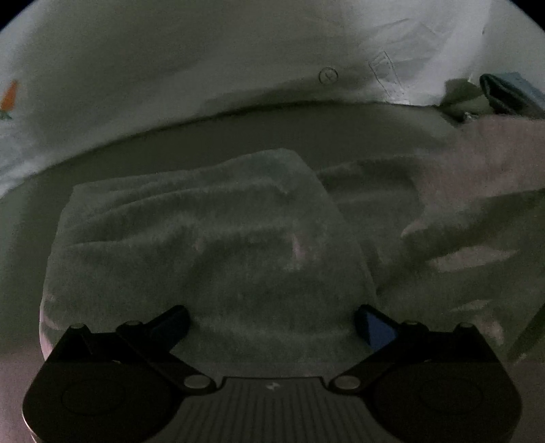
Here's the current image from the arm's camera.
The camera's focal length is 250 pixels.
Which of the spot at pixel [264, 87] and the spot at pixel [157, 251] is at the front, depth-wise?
the spot at pixel [157, 251]

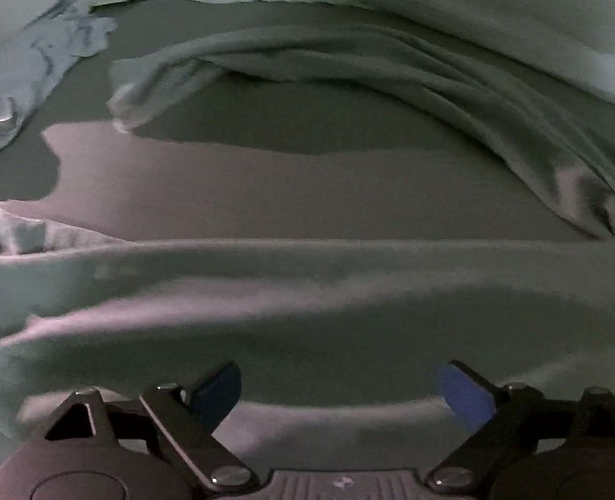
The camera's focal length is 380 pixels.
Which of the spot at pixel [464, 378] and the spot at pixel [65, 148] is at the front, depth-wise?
the spot at pixel [464, 378]

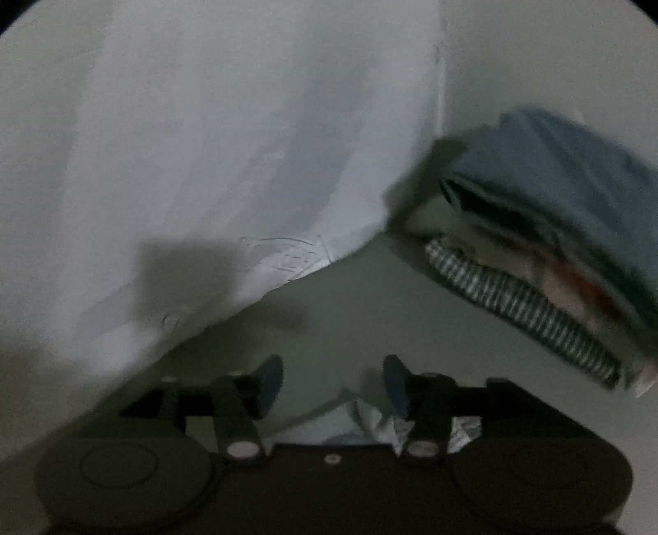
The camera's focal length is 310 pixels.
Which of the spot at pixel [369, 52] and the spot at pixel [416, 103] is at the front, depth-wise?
the spot at pixel [369, 52]

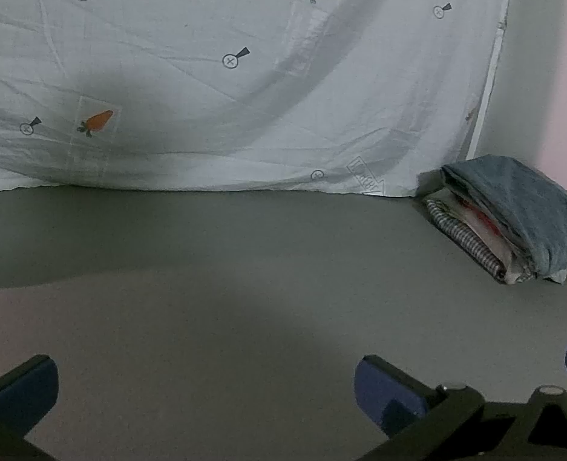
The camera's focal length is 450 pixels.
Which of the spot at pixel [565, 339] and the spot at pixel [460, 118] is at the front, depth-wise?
the spot at pixel [565, 339]

